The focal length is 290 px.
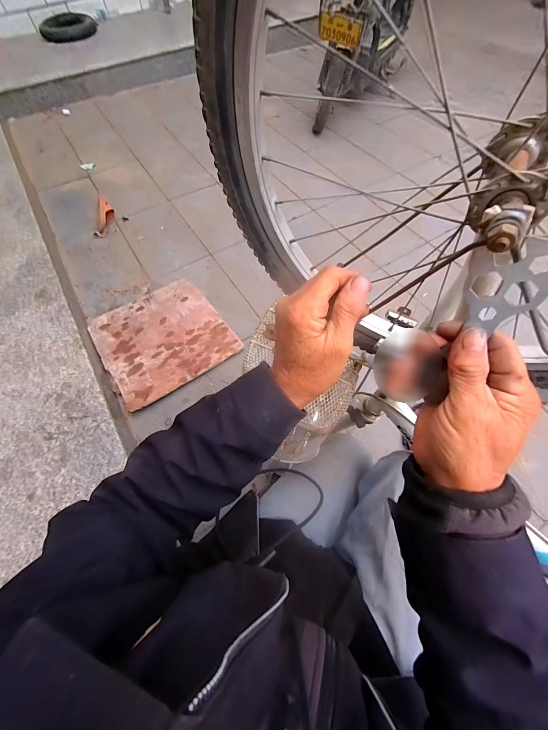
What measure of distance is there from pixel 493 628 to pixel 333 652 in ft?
0.393

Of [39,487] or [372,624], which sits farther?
[39,487]

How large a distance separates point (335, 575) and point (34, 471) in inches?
30.61

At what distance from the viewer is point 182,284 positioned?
1.203m

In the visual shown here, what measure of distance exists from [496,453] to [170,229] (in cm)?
154.9

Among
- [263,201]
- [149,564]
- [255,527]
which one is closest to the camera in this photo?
[149,564]

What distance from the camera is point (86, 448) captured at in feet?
2.542

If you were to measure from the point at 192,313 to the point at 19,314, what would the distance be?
560 millimetres

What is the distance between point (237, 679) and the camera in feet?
0.461

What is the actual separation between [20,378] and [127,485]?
2.798 feet

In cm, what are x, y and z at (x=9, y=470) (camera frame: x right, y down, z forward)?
(-66.3, 26.6, 72.7)

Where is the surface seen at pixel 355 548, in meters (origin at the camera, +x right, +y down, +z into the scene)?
(0.135, 0.307, 0.483)

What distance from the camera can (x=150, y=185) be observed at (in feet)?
5.015

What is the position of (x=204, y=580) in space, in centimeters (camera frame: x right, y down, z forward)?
(-5.4, 16.8, 22.6)

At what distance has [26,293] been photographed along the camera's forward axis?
1.006 metres

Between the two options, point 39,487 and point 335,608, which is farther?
point 39,487

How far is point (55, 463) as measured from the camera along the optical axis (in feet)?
2.460

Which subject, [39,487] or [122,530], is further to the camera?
[39,487]

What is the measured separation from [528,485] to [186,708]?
106.4cm

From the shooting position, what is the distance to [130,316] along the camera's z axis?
1.116m

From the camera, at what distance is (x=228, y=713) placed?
5.10 inches

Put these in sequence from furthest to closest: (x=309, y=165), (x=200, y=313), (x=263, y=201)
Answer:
(x=309, y=165), (x=200, y=313), (x=263, y=201)

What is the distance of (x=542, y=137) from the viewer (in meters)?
0.196
